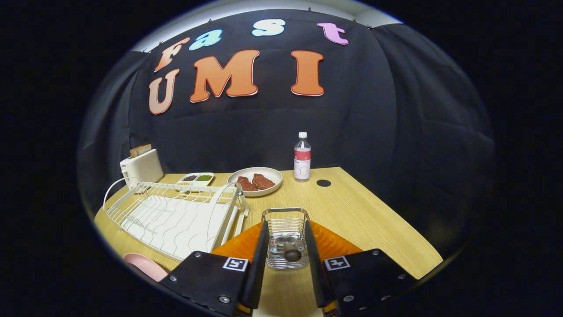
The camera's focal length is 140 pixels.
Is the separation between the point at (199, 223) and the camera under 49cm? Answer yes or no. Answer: yes
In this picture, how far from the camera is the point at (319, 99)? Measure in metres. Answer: approximately 0.594m
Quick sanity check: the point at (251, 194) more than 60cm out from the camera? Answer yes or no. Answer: no
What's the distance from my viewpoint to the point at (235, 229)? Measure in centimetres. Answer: approximately 26.6cm
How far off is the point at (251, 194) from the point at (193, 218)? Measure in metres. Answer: approximately 0.188m
